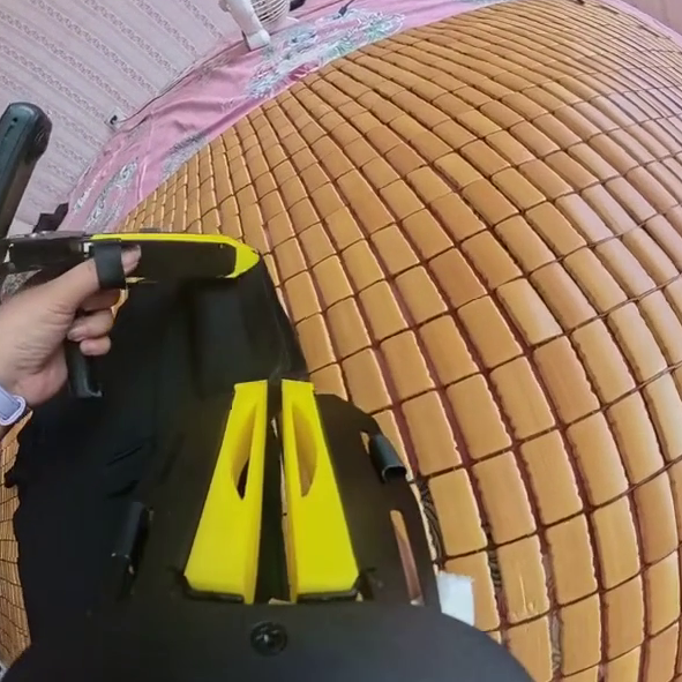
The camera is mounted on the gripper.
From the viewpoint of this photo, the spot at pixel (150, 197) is 44.5 cm away.
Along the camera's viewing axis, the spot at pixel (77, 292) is 14.4 cm out.
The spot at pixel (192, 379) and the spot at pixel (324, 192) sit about 18.5 cm from each other.
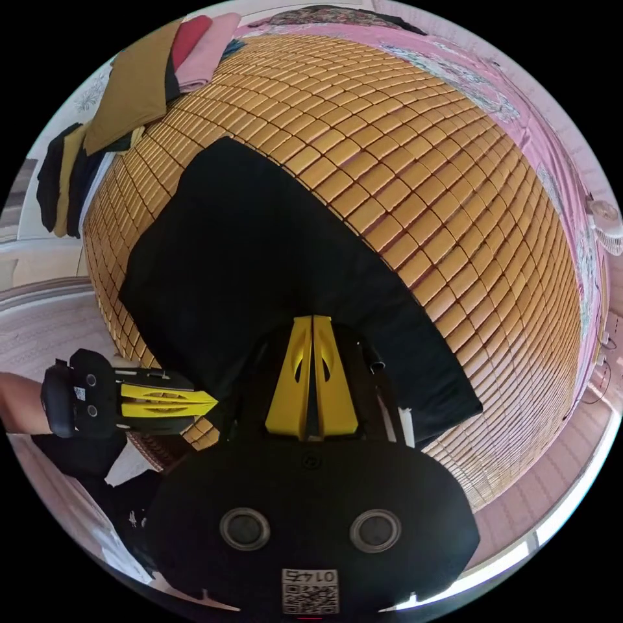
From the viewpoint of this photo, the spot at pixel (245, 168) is 14.8 cm away.
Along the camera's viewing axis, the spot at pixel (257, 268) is 16.7 cm out.
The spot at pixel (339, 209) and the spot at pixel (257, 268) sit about 9.8 cm from each other.
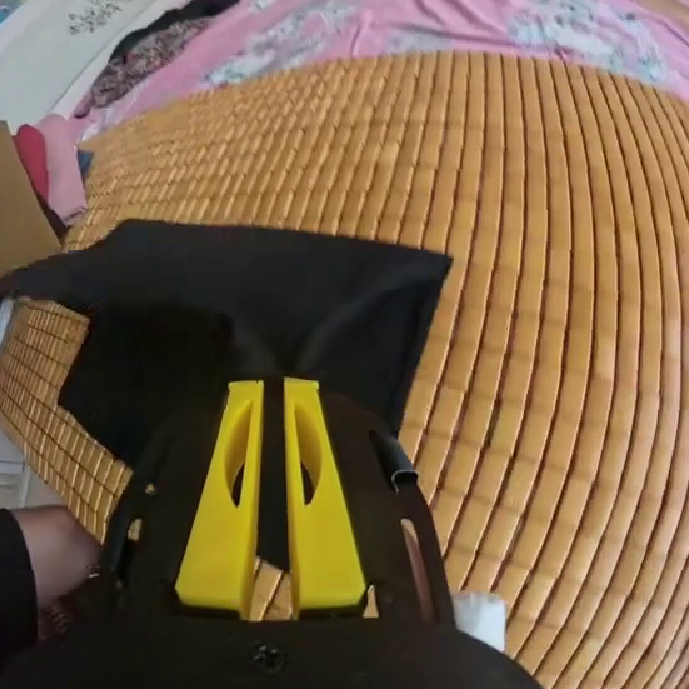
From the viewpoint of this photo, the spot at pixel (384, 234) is 34.9 cm away.
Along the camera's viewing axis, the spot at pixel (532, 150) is 33.7 cm out.
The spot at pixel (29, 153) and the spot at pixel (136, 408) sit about 64.4 cm from each other.
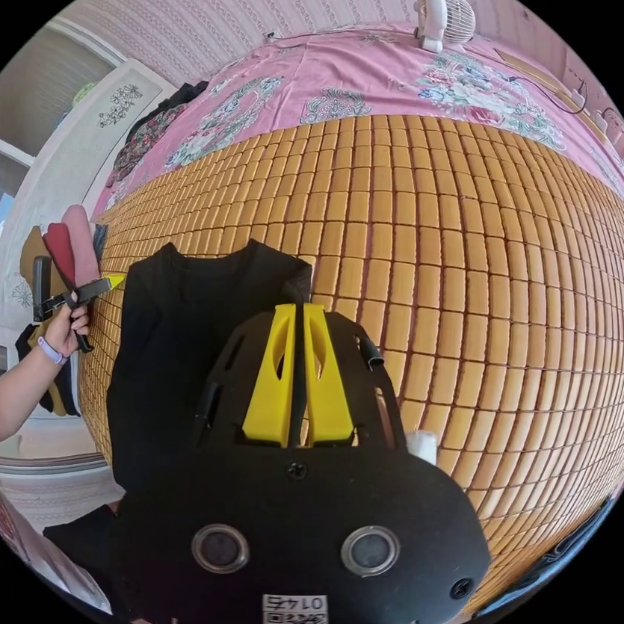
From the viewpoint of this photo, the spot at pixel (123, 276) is 34.6 cm away.
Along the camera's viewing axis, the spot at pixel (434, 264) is 16.7 cm out.
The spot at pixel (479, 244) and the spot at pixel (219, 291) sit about 28.4 cm from each other.
